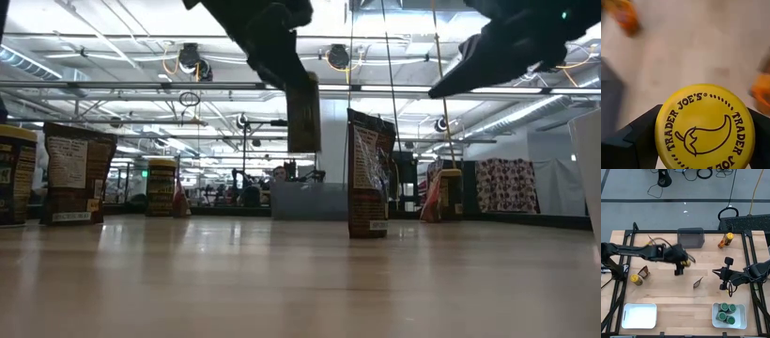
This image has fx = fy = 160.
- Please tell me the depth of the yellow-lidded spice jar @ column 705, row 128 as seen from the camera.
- roughly 0.072 m
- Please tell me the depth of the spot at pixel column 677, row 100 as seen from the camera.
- roughly 0.078 m
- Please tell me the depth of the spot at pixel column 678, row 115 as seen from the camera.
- roughly 0.075 m
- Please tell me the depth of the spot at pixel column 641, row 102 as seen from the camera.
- roughly 0.316 m
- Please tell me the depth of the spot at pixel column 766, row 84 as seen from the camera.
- roughly 0.229 m
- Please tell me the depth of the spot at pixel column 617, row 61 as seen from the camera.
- roughly 0.370 m
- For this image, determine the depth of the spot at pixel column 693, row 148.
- roughly 0.069 m
